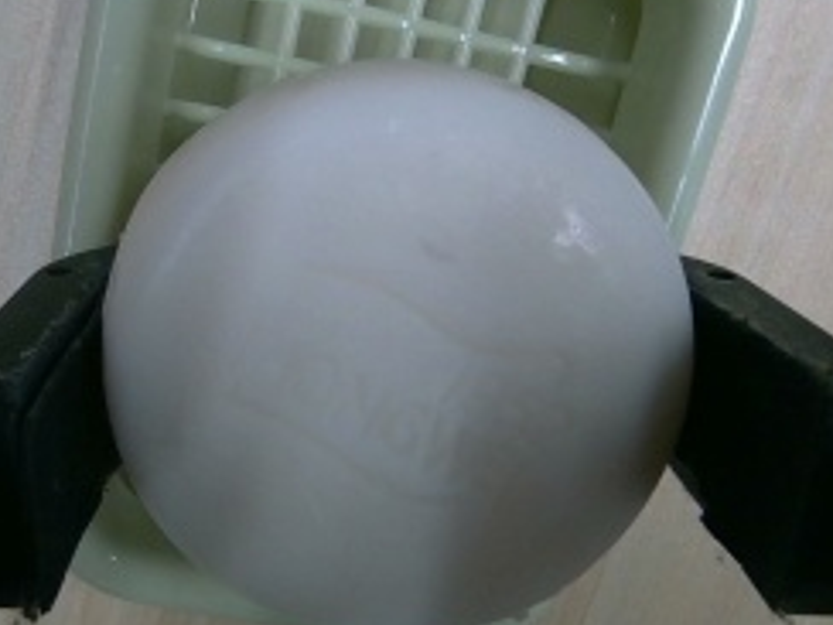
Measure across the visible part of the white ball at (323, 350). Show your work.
Actual size: about 6.1 cm
Endpoints: (107, 350), (691, 350)
Apparent size = 691 - 107 = 584 px
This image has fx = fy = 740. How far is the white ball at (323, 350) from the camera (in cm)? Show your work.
Depth = focal length * actual size / apparent size = 740 * 6.1 / 584 = 7.7 cm
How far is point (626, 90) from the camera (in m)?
0.105
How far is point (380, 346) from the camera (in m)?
0.071
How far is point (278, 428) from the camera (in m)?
0.074
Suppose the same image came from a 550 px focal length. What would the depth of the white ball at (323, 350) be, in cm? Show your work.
Depth = focal length * actual size / apparent size = 550 * 6.1 / 584 = 5.7 cm
